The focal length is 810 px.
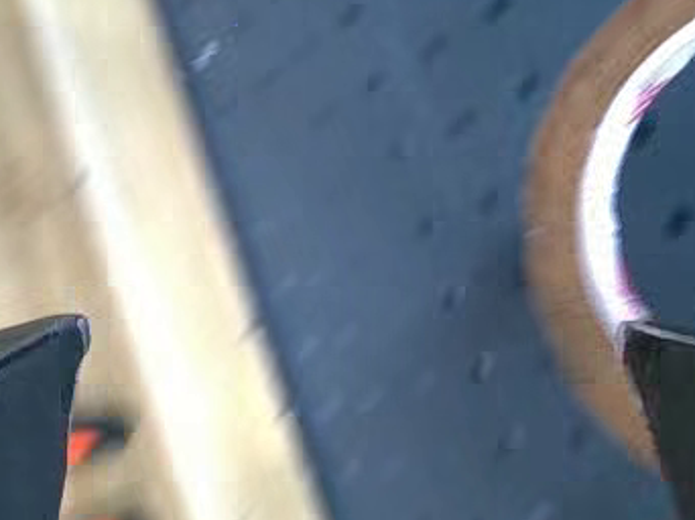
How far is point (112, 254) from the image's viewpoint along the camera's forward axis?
0.908 feet

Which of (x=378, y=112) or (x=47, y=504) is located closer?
(x=47, y=504)

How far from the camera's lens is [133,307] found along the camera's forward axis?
27.6cm

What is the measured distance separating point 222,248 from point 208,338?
3.5cm

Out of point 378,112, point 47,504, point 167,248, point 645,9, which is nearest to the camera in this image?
point 47,504

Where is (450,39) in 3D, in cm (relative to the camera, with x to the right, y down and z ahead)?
(2.8, -6.0, 22.1)

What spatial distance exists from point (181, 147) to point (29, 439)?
9.35 inches

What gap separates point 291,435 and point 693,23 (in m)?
0.210

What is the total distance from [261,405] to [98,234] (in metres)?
0.087

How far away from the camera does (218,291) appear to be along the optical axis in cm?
30.3

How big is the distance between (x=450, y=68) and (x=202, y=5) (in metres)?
0.113

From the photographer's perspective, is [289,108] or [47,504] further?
[289,108]

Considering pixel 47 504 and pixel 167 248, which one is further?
pixel 167 248

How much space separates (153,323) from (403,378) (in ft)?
0.293

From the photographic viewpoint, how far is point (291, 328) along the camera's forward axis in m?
0.290

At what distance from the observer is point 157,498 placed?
26.3 centimetres

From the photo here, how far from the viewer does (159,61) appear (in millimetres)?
308

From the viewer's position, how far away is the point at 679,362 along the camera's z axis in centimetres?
9.4

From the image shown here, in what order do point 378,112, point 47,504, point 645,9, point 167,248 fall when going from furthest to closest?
point 167,248
point 378,112
point 645,9
point 47,504

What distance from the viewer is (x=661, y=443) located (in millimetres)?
98

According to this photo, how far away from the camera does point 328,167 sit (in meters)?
0.264

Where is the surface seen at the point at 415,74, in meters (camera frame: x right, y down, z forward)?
(0.019, -0.053, 0.231)

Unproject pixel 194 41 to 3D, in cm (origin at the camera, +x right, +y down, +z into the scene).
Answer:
(-5.7, -8.2, 29.6)
